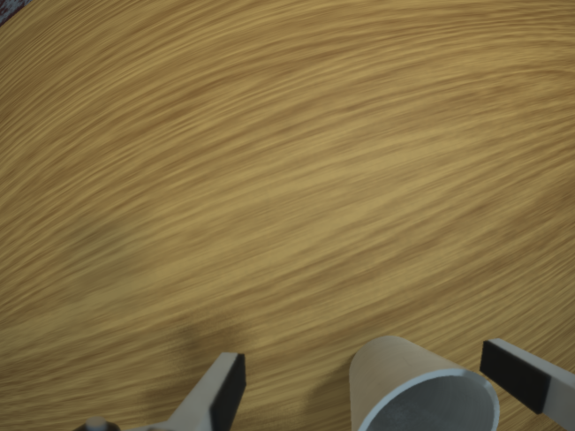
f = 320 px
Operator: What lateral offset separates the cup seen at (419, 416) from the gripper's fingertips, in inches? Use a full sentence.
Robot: The arm's lateral step to align the jaws with the cup seen at (419, 416) is 1.8 inches to the right.
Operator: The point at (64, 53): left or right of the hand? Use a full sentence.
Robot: Relative to my fingers, the point at (64, 53) is on my left.
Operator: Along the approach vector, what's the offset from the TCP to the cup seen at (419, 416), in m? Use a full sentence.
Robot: The forward distance from the fingertips along the approach axis to the cup seen at (419, 416) is 0.051 metres.
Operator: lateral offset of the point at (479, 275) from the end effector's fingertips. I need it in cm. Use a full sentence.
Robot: The left-right offset of the point at (479, 275) with respect to the end effector is 9.4 centimetres to the right.
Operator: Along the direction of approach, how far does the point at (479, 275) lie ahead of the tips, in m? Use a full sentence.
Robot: Along where the gripper points, the separation between its tips and the point at (479, 275) is 0.083 metres.
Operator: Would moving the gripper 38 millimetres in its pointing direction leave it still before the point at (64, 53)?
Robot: yes
